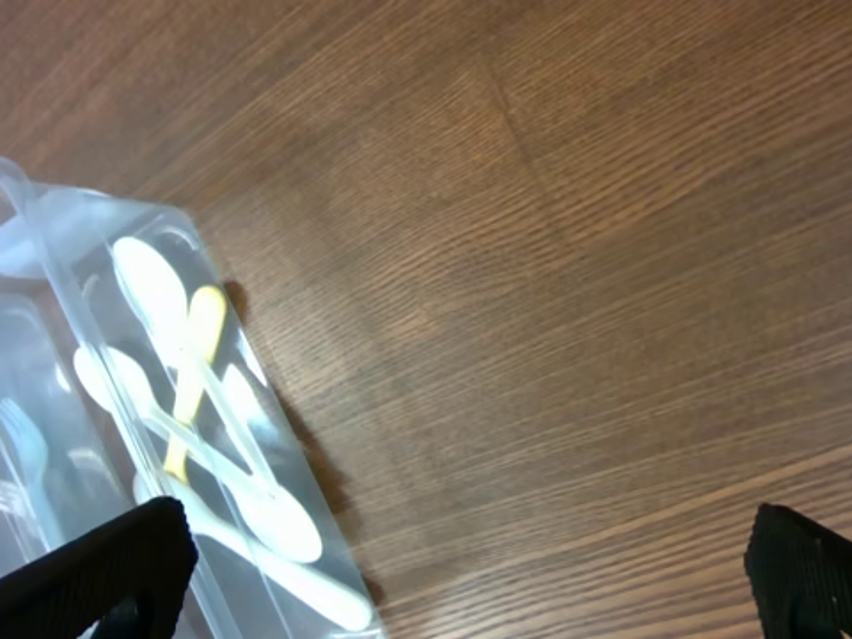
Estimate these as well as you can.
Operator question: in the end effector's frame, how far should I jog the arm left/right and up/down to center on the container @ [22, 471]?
30.4 centimeters left; 18.3 centimeters down

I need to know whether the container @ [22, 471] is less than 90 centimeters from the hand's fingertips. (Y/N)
Y

